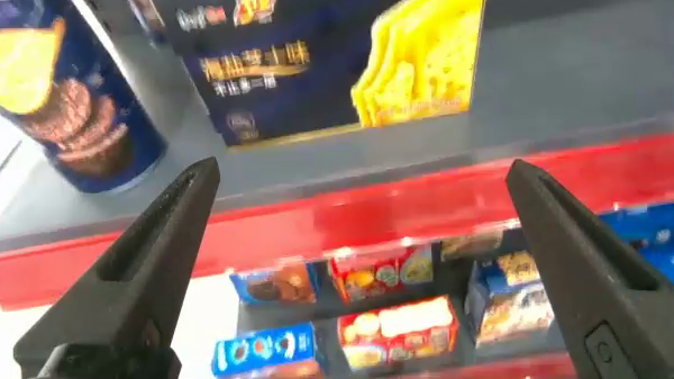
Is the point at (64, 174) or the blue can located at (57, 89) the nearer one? the blue can located at (57, 89)
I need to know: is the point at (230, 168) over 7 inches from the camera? yes
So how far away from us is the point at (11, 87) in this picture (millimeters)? 175 millimeters
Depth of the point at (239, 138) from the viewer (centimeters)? 23 centimeters
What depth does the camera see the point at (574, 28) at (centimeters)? 27 centimeters
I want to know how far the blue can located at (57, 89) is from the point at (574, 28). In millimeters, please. 332 millimeters
